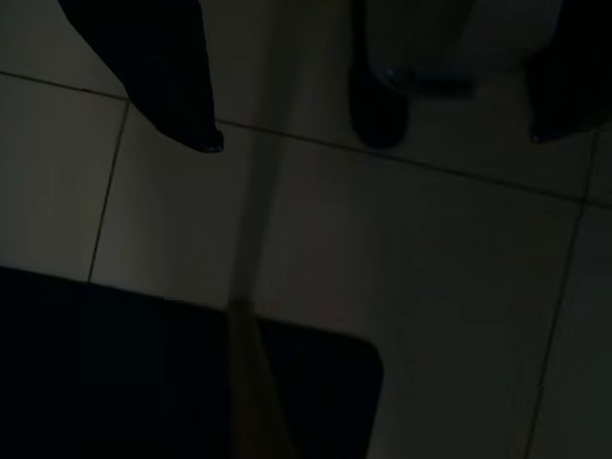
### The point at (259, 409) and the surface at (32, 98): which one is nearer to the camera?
The point at (259, 409) is nearer the lens.

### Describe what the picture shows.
The picture shows a dimly lit floor of large tiles with dark grout lines, a dark flat shape with a rounded corner at the lower left, a long narrow shape running up from the bottom edge, and several dark shapes at the top.

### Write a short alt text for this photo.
A dim view of a tiled floor with a dark, round-cornered shape at the lower left and dark shapes along the top.

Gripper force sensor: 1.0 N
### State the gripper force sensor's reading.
1.0 N

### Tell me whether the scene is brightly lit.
No, the scene is very dark.

